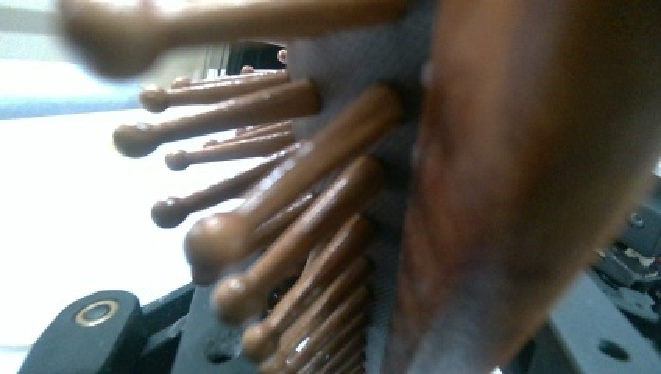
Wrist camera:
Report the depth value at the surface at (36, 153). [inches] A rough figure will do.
13
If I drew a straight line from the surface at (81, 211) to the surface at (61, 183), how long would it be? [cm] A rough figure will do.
4
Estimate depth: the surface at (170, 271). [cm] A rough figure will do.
26
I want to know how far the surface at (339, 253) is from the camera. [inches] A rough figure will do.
3
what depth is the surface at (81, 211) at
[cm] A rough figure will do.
28
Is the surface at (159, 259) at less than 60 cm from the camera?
yes
